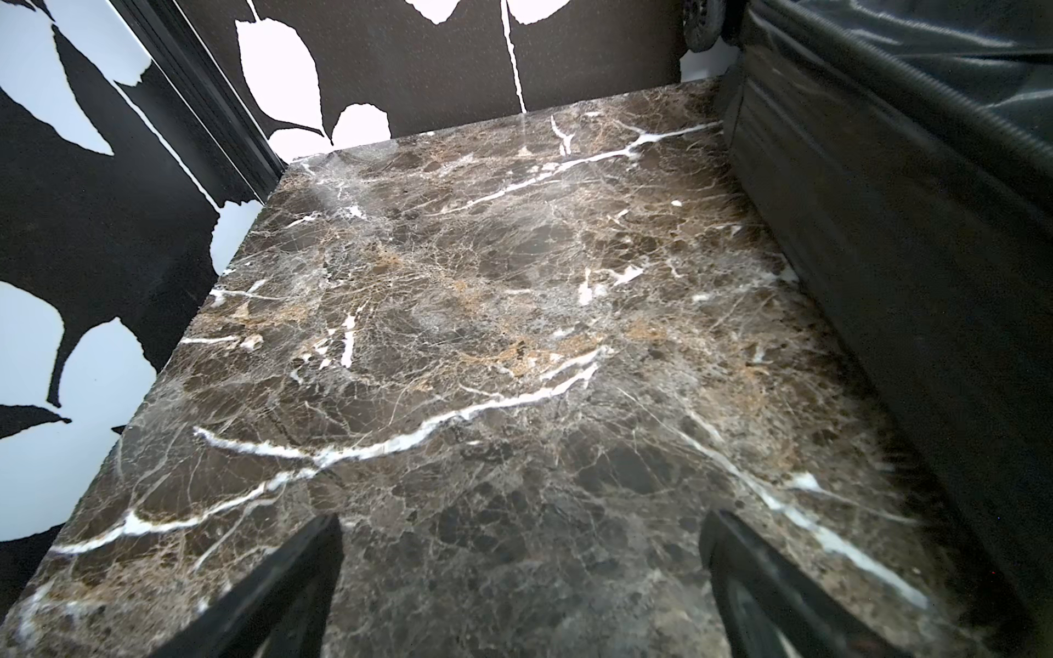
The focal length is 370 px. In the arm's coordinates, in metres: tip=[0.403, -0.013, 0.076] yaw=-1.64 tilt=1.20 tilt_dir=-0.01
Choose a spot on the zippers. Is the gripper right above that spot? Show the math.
Zippers: at (923, 80)
Where the gripper would land: (545, 574)
Error right in the picture ~ 0.137 m
Error up in the picture ~ 0.104 m
Picture right, in the arm's axes = (cos(yaw), sin(yaw)) = (cos(-1.64), sin(-1.64)) = (-0.069, -0.998)
Picture up, in the arm's axes = (-sin(yaw), cos(yaw)) = (0.998, -0.069)
Move = error right * picture right + error up * picture up = 0.137 * (-0.069, -0.998) + 0.104 * (0.998, -0.069) = (0.094, -0.144) m
Target = tip + move = (0.403, -0.013) + (0.094, -0.144) = (0.497, -0.157) m
Length of the move = sqrt(0.094**2 + (-0.144)**2) = 0.172 m
Lined up (within 0.02 m)? 0.172 >= 0.02, so no
